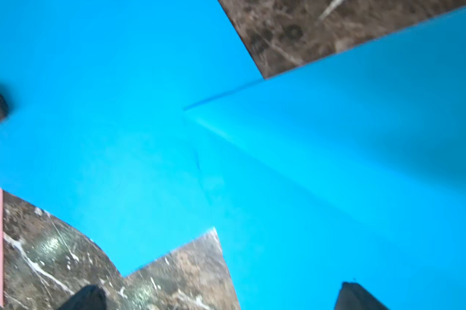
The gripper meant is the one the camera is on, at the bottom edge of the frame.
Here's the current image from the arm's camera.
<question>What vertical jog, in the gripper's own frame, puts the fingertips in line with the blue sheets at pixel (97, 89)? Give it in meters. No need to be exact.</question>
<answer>0.05 m up.</answer>
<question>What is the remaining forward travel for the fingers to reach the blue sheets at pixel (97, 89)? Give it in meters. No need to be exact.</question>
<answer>0.10 m.</answer>
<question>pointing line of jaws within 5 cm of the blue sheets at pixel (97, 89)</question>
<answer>No.</answer>
